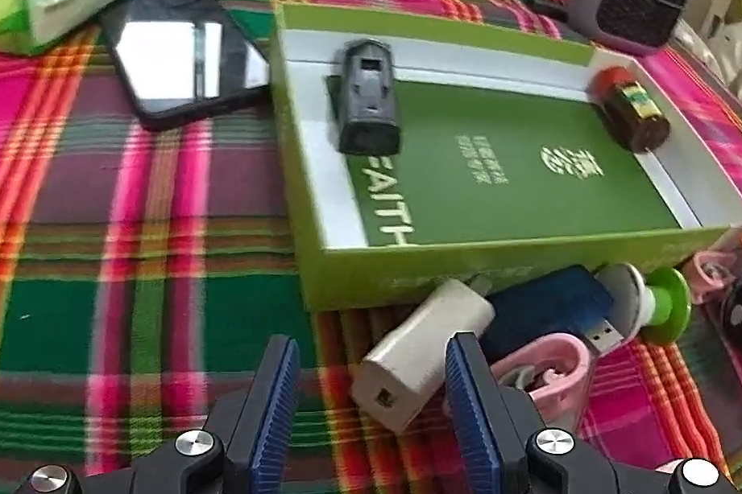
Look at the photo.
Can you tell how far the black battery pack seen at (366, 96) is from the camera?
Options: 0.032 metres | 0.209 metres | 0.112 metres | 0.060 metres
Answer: 0.209 metres
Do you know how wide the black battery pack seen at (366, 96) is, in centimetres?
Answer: 2.4 centimetres
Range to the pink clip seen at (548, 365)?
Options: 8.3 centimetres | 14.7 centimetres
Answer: 14.7 centimetres
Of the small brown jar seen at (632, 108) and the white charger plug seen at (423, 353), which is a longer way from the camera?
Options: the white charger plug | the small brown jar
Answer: the small brown jar
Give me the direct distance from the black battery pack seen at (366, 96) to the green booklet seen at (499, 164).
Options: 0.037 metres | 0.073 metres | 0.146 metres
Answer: 0.073 metres
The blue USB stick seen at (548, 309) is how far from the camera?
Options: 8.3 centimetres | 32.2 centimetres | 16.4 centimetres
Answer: 16.4 centimetres
